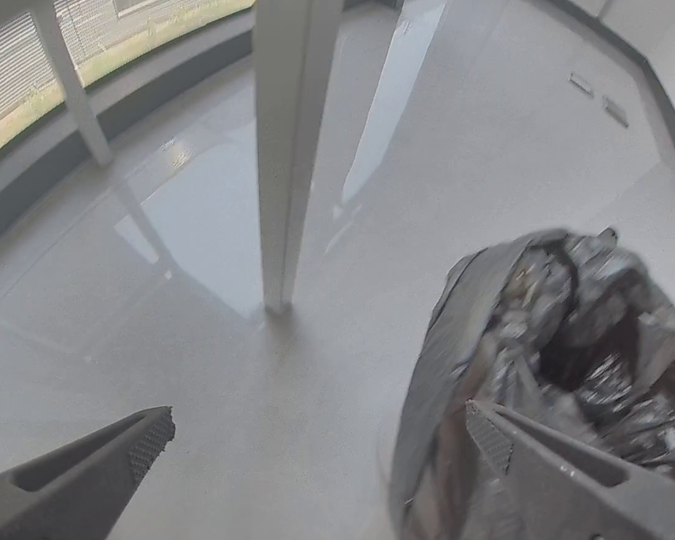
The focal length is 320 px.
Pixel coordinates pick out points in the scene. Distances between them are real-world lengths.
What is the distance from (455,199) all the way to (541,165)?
29.1 cm

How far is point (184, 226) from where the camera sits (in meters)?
0.398

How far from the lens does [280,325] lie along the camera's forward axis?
1.217ft

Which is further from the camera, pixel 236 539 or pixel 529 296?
pixel 236 539

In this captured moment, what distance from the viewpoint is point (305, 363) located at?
14.12 inches

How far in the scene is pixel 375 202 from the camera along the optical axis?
1.573ft

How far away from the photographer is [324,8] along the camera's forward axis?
0.093 m

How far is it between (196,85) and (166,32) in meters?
0.130

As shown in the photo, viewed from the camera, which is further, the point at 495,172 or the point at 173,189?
the point at 495,172

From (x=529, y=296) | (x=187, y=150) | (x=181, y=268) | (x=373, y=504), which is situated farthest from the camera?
(x=187, y=150)

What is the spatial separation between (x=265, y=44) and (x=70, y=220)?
439mm

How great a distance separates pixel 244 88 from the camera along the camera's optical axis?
1.773 ft

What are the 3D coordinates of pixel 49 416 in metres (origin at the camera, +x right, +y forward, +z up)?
(-0.323, 0.262, -0.175)

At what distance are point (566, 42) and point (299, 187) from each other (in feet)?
6.023

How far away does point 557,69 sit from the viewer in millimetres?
924

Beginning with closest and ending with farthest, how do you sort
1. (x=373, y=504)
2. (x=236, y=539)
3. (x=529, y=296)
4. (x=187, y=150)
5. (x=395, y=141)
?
(x=529, y=296) → (x=236, y=539) → (x=373, y=504) → (x=187, y=150) → (x=395, y=141)

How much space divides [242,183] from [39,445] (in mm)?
435

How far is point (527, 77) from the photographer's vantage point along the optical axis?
0.810 m

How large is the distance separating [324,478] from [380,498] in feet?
0.224

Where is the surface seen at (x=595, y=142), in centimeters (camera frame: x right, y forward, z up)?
(74.3, 73.6, 34.8)

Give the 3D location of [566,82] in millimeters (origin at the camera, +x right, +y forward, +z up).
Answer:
(821, 888, 641)

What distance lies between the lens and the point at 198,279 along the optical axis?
0.372 meters

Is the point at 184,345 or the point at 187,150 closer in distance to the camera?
the point at 184,345
